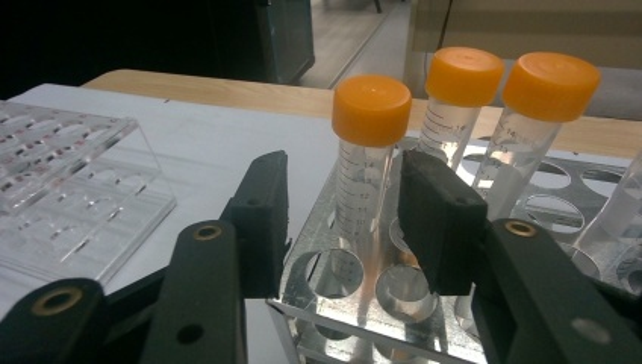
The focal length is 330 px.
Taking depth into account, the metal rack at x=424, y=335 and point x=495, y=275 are 0.035 m apart.
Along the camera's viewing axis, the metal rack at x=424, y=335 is 0.092 m out.
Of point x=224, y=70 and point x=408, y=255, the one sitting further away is point x=224, y=70.
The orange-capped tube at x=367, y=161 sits 0.092 m from the camera.
